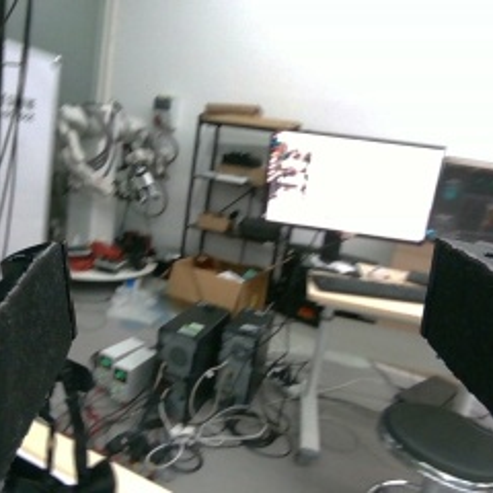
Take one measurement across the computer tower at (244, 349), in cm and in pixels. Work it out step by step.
Actual size: about 42.3 cm
Edge pixels: (236, 403), (250, 310)
Size in pixels = sqrt((250 - 236)^2 + (403 - 310)^2) = 94 px
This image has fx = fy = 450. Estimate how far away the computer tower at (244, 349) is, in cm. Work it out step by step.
Depth = focal length * actual size / size in pixels = 450 * 42.3 / 94 = 202.5 cm
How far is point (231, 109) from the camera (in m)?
3.206
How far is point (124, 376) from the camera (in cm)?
179.1
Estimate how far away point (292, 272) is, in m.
2.927
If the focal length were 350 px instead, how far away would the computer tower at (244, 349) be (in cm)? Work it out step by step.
Depth = focal length * actual size / size in pixels = 350 * 42.3 / 94 = 157.5 cm
